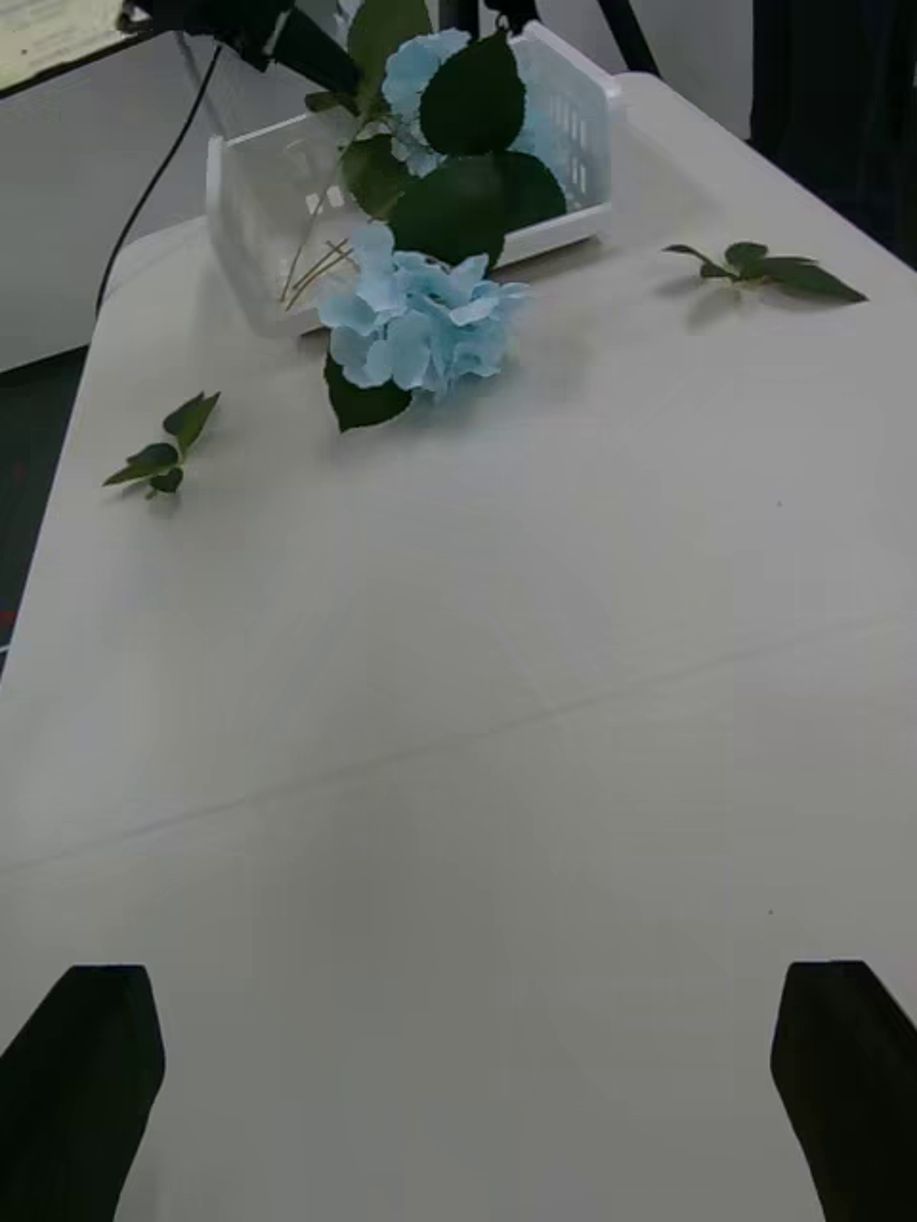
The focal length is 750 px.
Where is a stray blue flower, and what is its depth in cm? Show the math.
Position in the image: (409, 327)
Opposite edges: (333, 296), (507, 346)
Apparent size = sqrt((507 - 333)^2 + (346 - 296)^2) = 181 px
Physical size: about 14.1 cm
Depth = focal length * physical size / apparent size = 750 * 14.1 / 181 = 58.4 cm
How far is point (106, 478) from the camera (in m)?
0.647
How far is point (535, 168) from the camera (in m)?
0.665
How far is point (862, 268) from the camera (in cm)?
57.7
